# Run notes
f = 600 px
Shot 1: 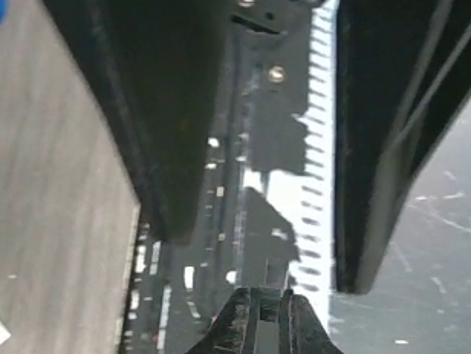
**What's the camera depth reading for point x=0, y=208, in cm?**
31.3 centimeters

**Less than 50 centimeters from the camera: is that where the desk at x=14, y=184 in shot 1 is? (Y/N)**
Y

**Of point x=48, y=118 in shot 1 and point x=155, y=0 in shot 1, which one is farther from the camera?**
Point x=48, y=118 in shot 1

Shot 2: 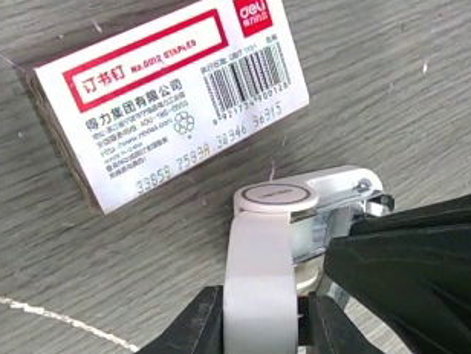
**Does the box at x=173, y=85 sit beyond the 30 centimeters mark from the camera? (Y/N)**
N

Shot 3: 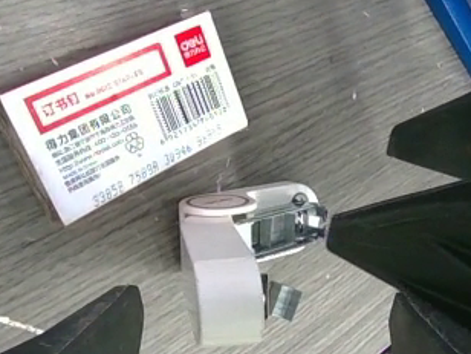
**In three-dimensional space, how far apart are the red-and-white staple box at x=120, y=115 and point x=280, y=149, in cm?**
7.8 centimeters

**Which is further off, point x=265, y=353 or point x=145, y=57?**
Point x=265, y=353

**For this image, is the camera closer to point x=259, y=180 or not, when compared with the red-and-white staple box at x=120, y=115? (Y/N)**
N

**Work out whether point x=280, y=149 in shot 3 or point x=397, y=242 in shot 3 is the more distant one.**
Point x=280, y=149 in shot 3

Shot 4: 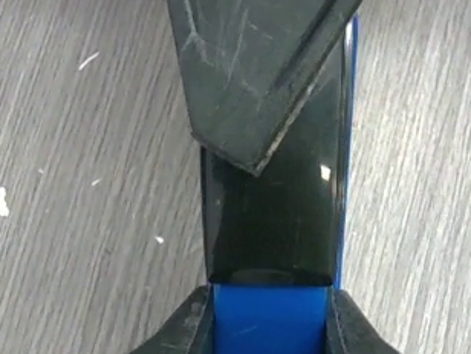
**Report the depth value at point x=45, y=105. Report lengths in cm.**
24.2 centimeters

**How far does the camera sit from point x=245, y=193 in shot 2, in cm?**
18.1 centimeters

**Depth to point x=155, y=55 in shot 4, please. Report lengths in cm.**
24.5 centimeters

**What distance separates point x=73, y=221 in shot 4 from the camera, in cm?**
23.3 centimeters

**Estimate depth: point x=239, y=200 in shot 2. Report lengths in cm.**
17.9 centimeters

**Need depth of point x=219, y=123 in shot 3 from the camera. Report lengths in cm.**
19.2 centimeters

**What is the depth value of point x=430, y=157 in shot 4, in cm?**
23.3 centimeters

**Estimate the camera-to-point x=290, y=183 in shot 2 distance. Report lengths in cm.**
19.1 centimeters

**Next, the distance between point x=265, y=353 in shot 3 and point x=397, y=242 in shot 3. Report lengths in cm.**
9.1 centimeters

